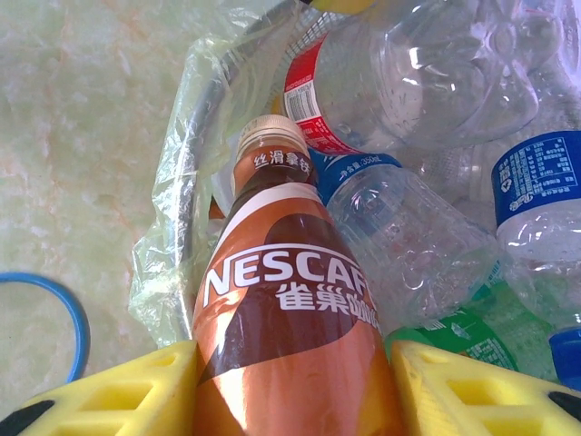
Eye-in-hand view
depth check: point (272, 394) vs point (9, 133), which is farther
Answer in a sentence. Point (9, 133) is deeper.
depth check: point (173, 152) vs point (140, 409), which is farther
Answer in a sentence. Point (173, 152) is deeper.
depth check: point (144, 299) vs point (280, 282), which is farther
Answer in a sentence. Point (144, 299) is deeper.
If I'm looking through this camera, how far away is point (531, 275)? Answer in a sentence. It's 165 millimetres away.
